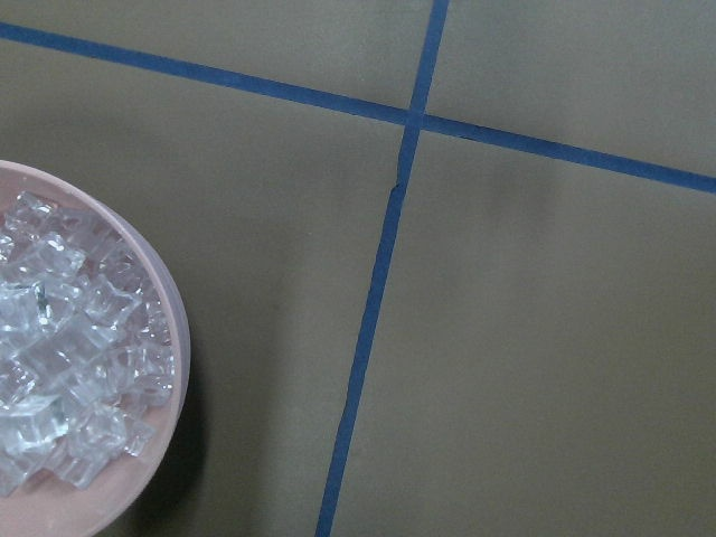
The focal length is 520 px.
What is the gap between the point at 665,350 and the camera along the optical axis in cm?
34.4

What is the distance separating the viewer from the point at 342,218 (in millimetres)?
339

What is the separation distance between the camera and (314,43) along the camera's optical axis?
332 millimetres

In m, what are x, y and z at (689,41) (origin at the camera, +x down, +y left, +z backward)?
(-0.145, -0.212, -0.331)

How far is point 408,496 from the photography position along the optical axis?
1.150ft

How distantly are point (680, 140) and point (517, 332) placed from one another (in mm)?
163

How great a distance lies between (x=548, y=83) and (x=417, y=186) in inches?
4.19

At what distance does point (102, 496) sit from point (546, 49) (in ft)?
1.239

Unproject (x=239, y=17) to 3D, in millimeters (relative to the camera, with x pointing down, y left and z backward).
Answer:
(-160, 77, -332)

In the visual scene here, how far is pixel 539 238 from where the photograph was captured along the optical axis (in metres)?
0.339

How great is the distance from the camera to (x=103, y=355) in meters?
0.289

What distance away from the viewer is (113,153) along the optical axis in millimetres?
337

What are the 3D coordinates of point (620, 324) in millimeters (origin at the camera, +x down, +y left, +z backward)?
(39, -173, -343)

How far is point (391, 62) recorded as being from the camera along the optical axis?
0.333 m

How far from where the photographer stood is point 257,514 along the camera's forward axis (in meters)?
0.351

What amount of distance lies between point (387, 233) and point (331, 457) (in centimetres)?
15.5

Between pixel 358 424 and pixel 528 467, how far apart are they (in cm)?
11.8

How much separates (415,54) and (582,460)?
0.291 metres
